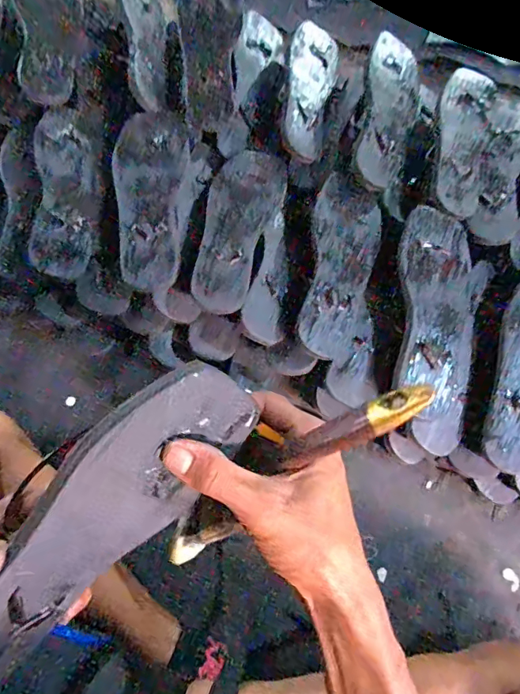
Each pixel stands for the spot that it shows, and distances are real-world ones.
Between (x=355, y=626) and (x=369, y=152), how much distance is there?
0.53 meters

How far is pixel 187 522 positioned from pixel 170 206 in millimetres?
391

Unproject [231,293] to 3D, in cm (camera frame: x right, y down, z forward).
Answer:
(-3.3, -6.1, 53.2)

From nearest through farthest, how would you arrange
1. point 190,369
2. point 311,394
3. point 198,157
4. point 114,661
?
1. point 190,369
2. point 114,661
3. point 311,394
4. point 198,157

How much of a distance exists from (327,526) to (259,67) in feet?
2.05

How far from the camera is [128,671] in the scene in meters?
0.39

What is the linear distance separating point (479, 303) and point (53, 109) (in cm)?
58.0

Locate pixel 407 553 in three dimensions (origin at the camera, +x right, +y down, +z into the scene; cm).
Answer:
(16.7, 23.4, 52.4)

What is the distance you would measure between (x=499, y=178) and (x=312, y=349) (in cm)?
34.8

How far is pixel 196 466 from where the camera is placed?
259mm

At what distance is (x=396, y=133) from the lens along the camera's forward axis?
23.89 inches

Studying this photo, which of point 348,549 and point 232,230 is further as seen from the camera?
point 232,230

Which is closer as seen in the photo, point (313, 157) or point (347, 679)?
point (347, 679)

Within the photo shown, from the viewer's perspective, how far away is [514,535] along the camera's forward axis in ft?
1.72

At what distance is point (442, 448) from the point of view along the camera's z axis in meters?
0.52

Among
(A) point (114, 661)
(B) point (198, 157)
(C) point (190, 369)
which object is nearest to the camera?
(C) point (190, 369)

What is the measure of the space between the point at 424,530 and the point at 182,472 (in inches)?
15.29

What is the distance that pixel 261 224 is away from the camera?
56.9 centimetres

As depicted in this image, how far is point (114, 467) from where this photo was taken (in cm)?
24.6

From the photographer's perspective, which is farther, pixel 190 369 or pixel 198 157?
pixel 198 157

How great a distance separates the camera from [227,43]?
634 millimetres

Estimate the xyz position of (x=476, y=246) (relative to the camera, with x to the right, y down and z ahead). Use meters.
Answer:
(0.267, -0.124, 0.571)

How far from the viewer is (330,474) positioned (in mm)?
281
